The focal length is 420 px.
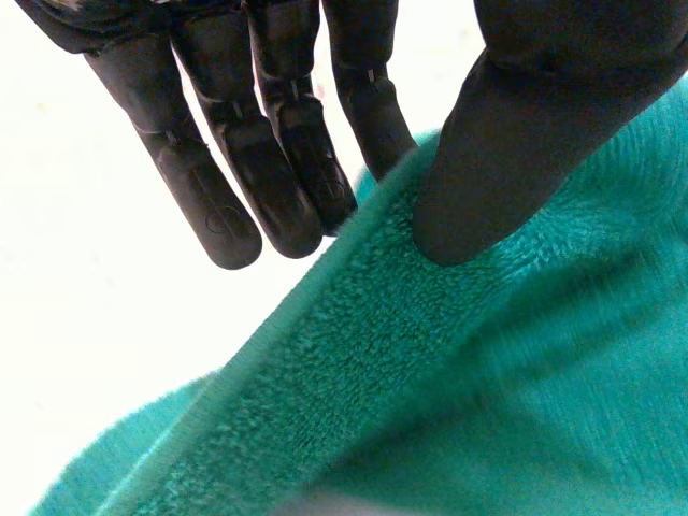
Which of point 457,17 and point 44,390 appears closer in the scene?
point 44,390

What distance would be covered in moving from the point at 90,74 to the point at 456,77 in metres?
0.503

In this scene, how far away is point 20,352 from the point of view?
45.6 cm

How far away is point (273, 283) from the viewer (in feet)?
1.660

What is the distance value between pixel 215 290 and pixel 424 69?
0.444m

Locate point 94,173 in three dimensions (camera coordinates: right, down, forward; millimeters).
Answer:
(-281, -99, 469)

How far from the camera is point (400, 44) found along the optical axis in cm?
61.2

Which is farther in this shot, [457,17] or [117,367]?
[457,17]

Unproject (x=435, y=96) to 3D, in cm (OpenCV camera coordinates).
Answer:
(14.0, -25.5, 64.7)

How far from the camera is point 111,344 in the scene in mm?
492

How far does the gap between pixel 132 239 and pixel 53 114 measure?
15.3 centimetres

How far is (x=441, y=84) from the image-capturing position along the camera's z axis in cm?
64.8

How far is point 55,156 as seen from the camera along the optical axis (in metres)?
0.452

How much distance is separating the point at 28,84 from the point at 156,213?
0.178 metres

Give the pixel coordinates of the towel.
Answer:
(484, 367)

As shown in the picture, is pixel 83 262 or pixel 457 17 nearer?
pixel 83 262

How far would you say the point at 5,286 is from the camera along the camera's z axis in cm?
44.6

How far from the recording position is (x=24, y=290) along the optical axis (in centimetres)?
45.3
